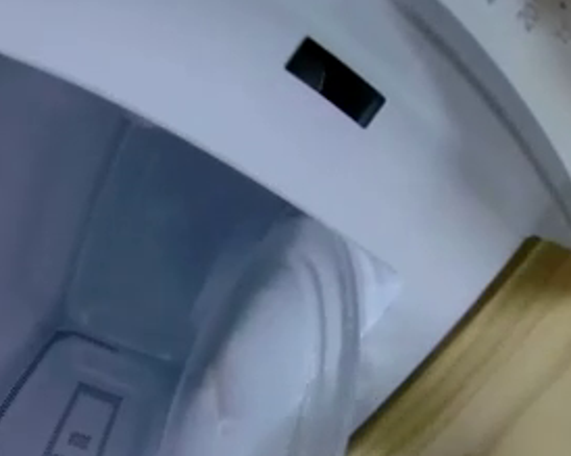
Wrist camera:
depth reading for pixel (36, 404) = 23.7 centimetres.
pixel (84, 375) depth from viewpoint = 30.4 centimetres.
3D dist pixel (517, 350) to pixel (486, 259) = 3.6 centimetres.
